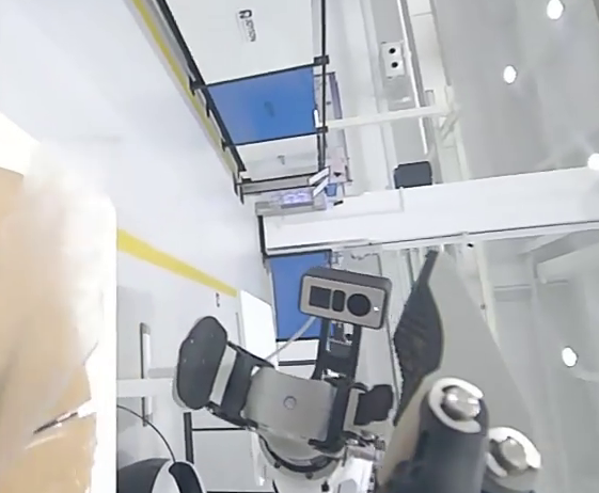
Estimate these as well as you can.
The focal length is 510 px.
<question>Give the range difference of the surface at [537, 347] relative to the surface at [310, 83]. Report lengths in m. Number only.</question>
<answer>2.2</answer>
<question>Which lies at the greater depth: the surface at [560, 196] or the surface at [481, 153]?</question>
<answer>surface at [481, 153]</answer>
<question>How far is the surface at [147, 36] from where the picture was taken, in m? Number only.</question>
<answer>3.2</answer>
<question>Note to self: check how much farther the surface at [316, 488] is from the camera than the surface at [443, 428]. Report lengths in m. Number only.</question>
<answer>0.3</answer>
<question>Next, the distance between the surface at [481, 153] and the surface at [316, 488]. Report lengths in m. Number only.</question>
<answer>6.4</answer>
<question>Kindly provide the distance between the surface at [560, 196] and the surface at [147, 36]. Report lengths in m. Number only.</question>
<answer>4.1</answer>
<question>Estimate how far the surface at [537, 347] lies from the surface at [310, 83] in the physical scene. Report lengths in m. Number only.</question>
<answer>4.3</answer>
